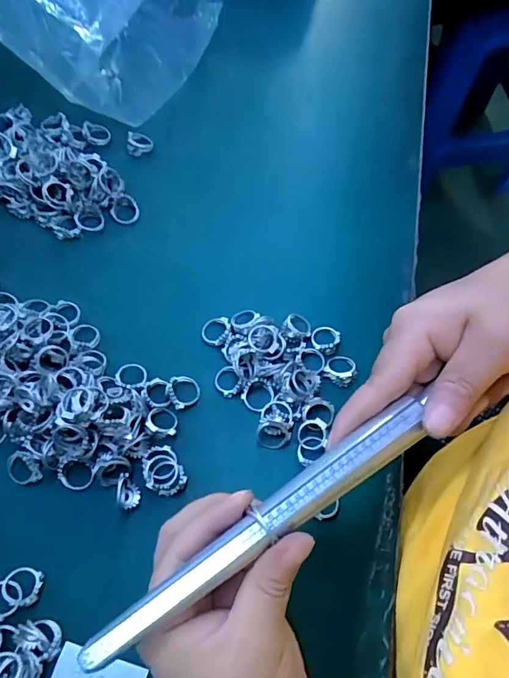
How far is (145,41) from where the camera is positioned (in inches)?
20.27

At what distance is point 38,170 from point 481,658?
43.4 centimetres

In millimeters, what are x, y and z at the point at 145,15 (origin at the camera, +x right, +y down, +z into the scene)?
(-113, -335, 529)

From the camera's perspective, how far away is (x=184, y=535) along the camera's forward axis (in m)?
0.209

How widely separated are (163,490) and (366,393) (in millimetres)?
151

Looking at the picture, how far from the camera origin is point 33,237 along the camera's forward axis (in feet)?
1.339

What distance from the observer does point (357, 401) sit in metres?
0.234

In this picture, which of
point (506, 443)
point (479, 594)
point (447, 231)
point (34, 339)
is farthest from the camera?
point (447, 231)

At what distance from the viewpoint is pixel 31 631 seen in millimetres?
265

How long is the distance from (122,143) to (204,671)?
1.373 ft

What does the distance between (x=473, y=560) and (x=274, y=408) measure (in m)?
0.159

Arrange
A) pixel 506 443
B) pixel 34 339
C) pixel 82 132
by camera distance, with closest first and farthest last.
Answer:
pixel 506 443
pixel 34 339
pixel 82 132

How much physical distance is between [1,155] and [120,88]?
0.448 feet

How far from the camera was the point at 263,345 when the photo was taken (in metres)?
0.350

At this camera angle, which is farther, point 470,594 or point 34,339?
point 34,339

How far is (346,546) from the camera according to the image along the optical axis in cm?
30.8

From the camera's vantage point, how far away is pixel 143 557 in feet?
0.970

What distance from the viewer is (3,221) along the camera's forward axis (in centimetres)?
41.0

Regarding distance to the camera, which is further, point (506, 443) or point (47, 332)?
point (47, 332)

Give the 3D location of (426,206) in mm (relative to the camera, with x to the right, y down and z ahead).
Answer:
(419, -319, 1159)

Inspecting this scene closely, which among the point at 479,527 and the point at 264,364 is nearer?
the point at 479,527

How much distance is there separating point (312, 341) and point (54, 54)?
0.362 metres

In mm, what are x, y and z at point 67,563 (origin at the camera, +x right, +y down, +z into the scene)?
(-117, 141, 290)
